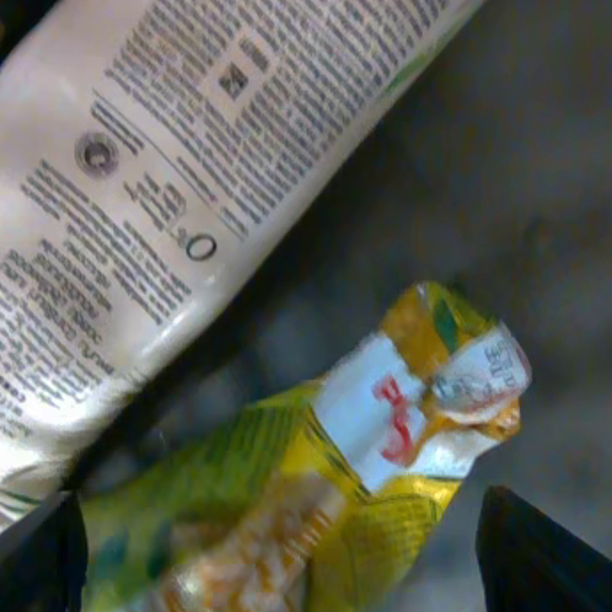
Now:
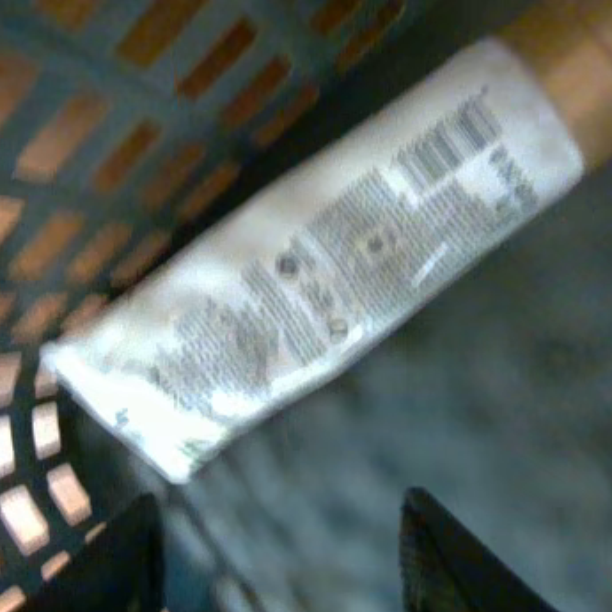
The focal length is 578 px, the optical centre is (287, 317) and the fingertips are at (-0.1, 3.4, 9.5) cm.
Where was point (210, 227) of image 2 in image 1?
out of view
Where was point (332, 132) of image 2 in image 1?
out of view
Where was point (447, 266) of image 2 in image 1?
[364, 93]
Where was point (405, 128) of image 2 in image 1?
out of view
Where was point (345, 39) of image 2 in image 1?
out of view
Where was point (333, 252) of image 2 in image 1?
[164, 112]
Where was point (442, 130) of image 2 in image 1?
out of view
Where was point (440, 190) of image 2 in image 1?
out of view
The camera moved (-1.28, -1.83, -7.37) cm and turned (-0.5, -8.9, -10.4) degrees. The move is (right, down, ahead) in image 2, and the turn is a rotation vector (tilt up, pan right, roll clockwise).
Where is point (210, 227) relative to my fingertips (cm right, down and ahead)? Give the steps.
In image 1: out of view, so can't triangulate
Estimated depth ≈ 20.9 cm
Right of the camera = (x − centre x) × depth / focal length = (210 − 287) × 20.9 / 578 = -2.8 cm
Down from the camera = (y − centre y) × depth / focal length = (227 − 317) × 20.9 / 578 = -3.3 cm
From the fingertips = (right, down, depth) − fingertips = (-2.8, -3.3, 20.9) − (-0.1, 3.4, 9.5) = (-2.7, -6.7, 11.4) cm
Is that point where the fingertips would close? no
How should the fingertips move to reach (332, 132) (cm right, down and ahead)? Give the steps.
In image 1: out of view, so can't triangulate
Estimated depth ≈ 19.7 cm
Right of the camera = (x − centre x) × depth / focal length = (332 − 287) × 19.7 / 578 = 1.5 cm
Down from the camera = (y − centre y) × depth / focal length = (132 − 317) × 19.7 / 578 = -6.3 cm
From the fingertips = (right, down, depth) − fingertips = (1.5, -6.3, 19.7) − (-0.1, 3.4, 9.5) = (1.6, -9.7, 10.2) cm
Is that point where the fingertips would close? no
